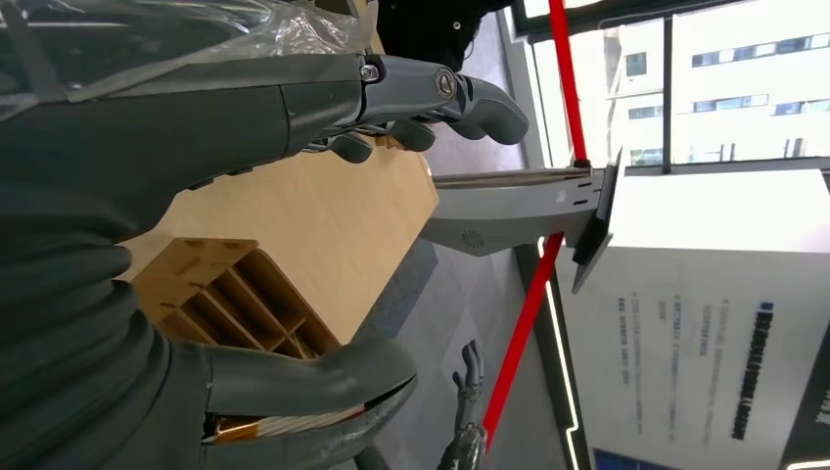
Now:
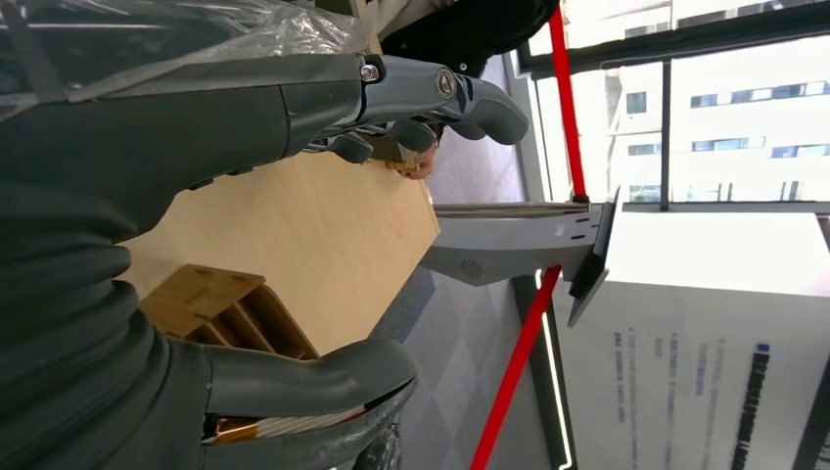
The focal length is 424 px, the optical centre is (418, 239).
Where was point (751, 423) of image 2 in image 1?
[754, 380]
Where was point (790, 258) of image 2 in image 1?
[794, 216]
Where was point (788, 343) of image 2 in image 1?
[790, 300]
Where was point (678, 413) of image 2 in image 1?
[682, 374]
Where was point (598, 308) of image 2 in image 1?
[602, 273]
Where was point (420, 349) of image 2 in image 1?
[425, 321]
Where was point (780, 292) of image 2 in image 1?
[784, 250]
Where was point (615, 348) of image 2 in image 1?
[619, 313]
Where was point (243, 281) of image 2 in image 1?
[235, 247]
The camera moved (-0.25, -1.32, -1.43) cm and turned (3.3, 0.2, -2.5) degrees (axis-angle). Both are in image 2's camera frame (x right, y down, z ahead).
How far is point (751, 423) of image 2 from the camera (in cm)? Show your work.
In image 1: (754, 380)
Lens distortion: small
Corrected for the turn = (754, 380) rotated by (-3.3, -0.2, 2.5) degrees = (752, 422)
Shift in x = 752 - 751 = 1 px, too small to triangulate
Depth by eye: about 268.1 cm
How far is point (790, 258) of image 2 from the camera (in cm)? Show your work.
In image 1: (794, 216)
Lens distortion: small
Corrected for the turn = (794, 216) rotated by (-3.3, -0.2, 2.5) degrees = (791, 257)
Shift in x = 791 - 790 = 1 px, too small to triangulate
Depth by eye: about 231.6 cm
